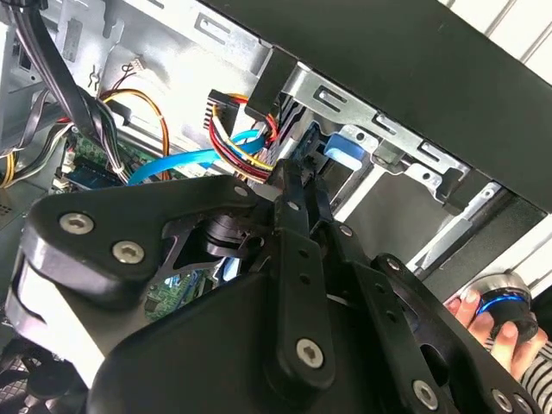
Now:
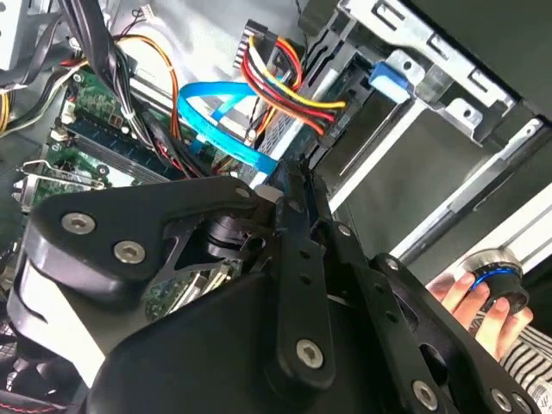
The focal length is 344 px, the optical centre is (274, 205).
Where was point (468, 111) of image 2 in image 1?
[427, 174]
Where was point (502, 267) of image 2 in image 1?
[509, 293]
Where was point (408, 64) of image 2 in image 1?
[361, 135]
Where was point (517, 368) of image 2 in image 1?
[541, 388]
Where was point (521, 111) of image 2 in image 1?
[476, 177]
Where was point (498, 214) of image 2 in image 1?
[465, 272]
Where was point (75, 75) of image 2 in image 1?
[73, 127]
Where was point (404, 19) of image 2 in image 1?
[346, 102]
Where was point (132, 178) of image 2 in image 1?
hidden
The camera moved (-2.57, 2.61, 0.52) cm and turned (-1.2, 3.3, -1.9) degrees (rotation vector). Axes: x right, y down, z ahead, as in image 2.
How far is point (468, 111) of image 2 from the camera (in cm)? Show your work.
Match in image 1: (427, 174)
Lens distortion: small
Corrected for the turn = (427, 174) rotated by (1.2, -3.3, 1.9) degrees = (405, 172)
Disparity in x = 405 - 468 = -63 px
Pixels from centre = 405 - 274 = 131 px
Depth = (focal length × move right - pixels from centre × move ahead) / disparity = (344 × (-2.57) - 131 × 0.52) / (-63) = (-884.08 - 68.12) / (-63) = -952.2 / (-63) = 15.1 cm
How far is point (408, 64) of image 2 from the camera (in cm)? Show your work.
Match in image 1: (361, 135)
Lens distortion: small
Corrected for the turn = (361, 135) rotated by (1.2, -3.3, 1.9) degrees = (343, 131)
Disparity in y = 131 - 64 = 67 px
Pixels from centre = 131 - 205 = -74 px
Depth = (focal length × move down - pixels from centre × move ahead) / disparity = (344 × 2.61 - (-74) × 0.52) / 67 = (897.84 - (-38.48)) / 67 = 936.32 / 67 = 14.0 cm
